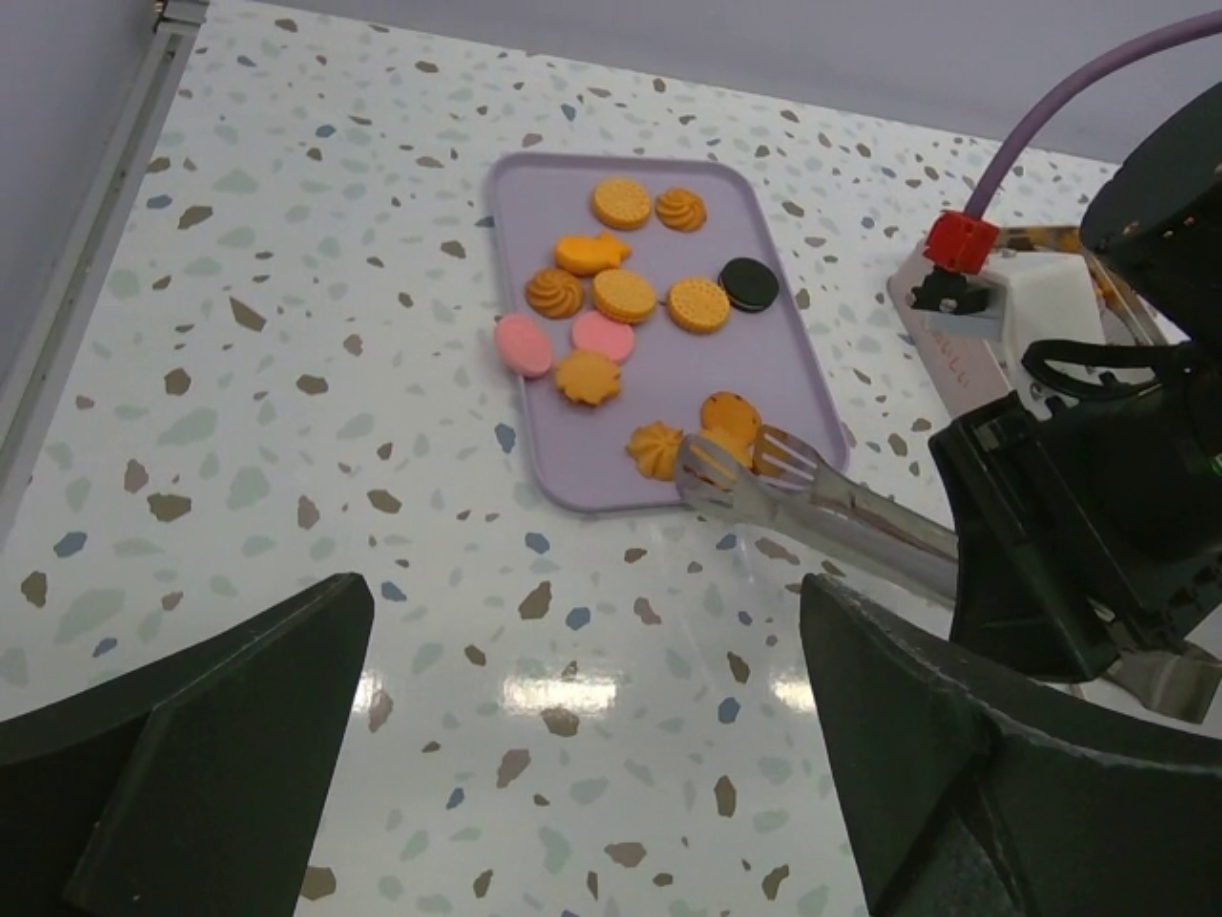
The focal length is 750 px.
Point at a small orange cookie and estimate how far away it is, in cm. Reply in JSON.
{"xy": [587, 377], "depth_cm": 48.8}
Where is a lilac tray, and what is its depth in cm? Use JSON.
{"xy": [760, 358], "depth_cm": 54.9}
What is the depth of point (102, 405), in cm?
42.2
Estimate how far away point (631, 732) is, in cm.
40.4
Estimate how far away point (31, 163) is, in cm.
46.7
